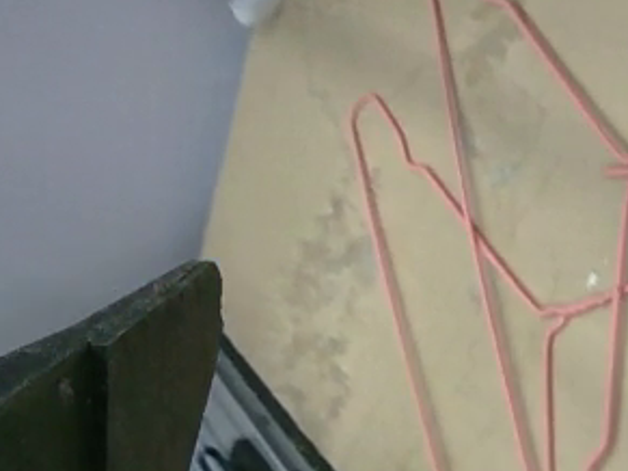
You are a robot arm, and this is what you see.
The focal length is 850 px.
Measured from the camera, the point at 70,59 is 711 millimeters away.
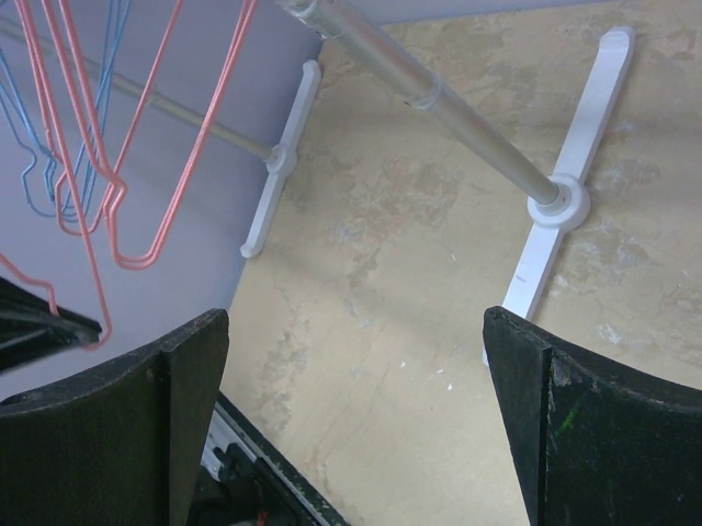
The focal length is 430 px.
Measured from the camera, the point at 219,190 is 799 millimeters away.
